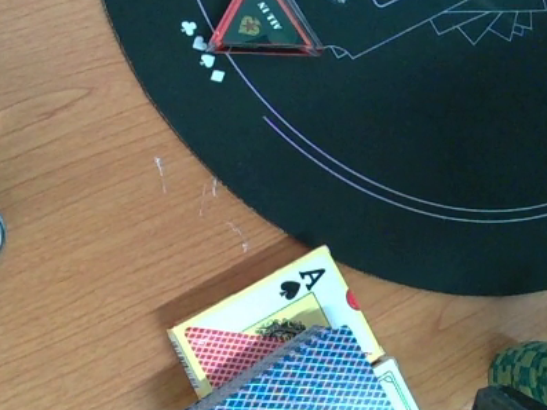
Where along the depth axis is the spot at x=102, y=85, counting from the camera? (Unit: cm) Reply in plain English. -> Measured from the camera, the spot at x=102, y=85 is 28.6 cm away.
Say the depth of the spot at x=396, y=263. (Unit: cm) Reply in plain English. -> The estimated depth of the spot at x=396, y=263 from the camera is 31.8 cm.
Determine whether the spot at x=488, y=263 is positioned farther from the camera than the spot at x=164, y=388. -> yes
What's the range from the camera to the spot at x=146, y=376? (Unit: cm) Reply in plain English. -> The distance between the lens and the spot at x=146, y=376 is 26.2 cm.
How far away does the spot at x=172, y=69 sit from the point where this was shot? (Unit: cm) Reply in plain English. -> From where the picture was taken, the spot at x=172, y=69 is about 29.9 cm away.
